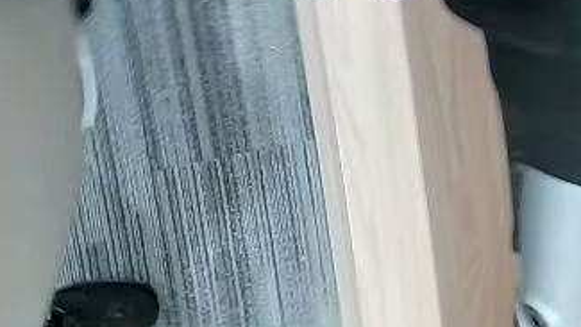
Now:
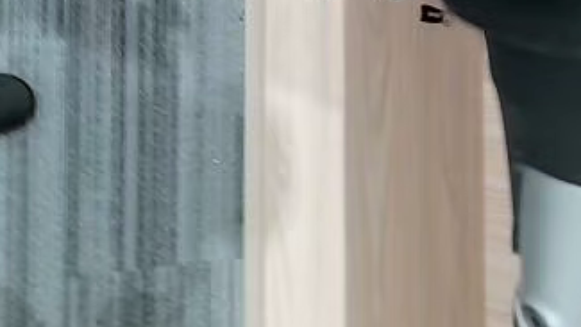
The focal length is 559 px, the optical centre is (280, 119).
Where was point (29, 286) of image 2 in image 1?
[120, 182]
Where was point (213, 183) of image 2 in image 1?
[273, 68]
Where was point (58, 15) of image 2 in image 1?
out of view
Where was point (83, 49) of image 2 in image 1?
out of view
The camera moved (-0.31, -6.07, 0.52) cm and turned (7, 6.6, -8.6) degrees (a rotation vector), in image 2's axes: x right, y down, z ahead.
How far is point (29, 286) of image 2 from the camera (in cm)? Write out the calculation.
In image 1: (120, 182)
Lens distortion: small
Corrected for the turn = (120, 182) rotated by (-7, -6.6, 8.6) degrees = (30, 225)
Shift in y = 225 − 286 = -61 px
Pixels from centre = 225 − 119 = 106 px
Depth = (focal length × move down − pixels from centre × move ahead) / shift = (559 × (-6.07) − 106 × 0.52) / (-61) = (-3393.13 − 55.12) / (-61) = -3448.25 / (-61) = 56.5 cm
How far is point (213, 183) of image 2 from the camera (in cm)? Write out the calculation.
In image 1: (273, 68)
Lens distortion: small
Corrected for the turn = (273, 68) rotated by (-7, -6.6, 8.6) degrees = (211, 131)
Shift in y = 131 − 183 = -52 px
Pixels from centre = 131 − 119 = 12 px
Depth = (focal length × move down − pixels from centre × move ahead) / shift = (559 × (-6.07) − 12 × 0.52) / (-52) = (-3393.13 − 6.24) / (-52) = -3399.37 / (-52) = 65.4 cm
